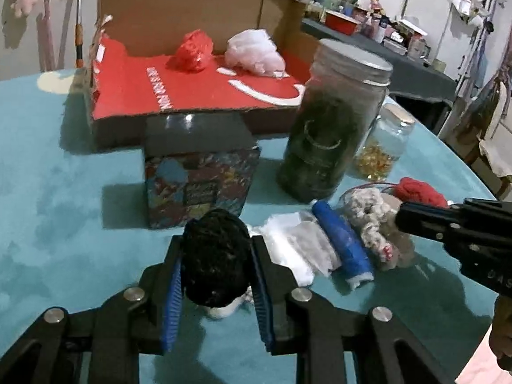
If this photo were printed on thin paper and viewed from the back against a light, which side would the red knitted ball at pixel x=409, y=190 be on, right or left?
Left.
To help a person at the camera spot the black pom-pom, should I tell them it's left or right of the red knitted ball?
Left.
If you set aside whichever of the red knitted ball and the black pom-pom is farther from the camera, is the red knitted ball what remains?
No.
